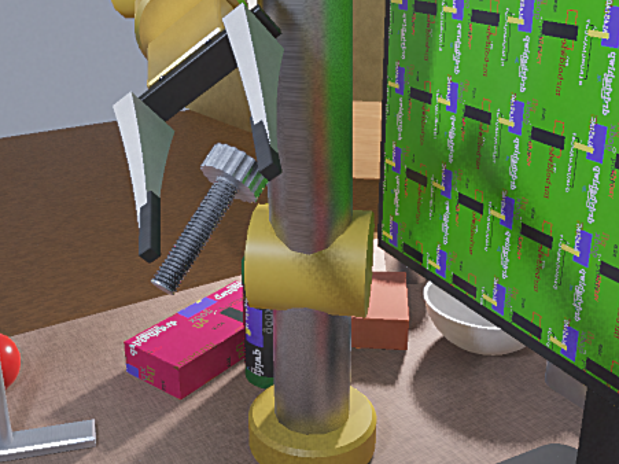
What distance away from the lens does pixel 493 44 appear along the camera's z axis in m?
0.573

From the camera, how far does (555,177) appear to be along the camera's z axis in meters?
0.546

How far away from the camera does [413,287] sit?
101.5 cm

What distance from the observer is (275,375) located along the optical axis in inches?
27.13

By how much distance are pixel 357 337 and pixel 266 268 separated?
0.286 meters

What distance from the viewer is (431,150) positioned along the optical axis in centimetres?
66.7

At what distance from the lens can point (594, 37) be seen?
19.33 inches

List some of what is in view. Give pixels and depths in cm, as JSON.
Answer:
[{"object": "box", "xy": [190, 343], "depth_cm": 81.0}, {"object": "bolt", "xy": [227, 186], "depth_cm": 33.0}]

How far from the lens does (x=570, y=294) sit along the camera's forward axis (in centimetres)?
55.6

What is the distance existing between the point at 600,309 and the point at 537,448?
0.737ft

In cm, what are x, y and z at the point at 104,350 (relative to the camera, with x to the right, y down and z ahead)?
(-23.2, 13.5, 86.8)

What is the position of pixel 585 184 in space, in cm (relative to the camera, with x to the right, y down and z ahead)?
(18.4, -3.2, 52.3)

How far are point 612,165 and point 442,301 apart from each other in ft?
1.451

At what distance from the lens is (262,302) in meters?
0.635
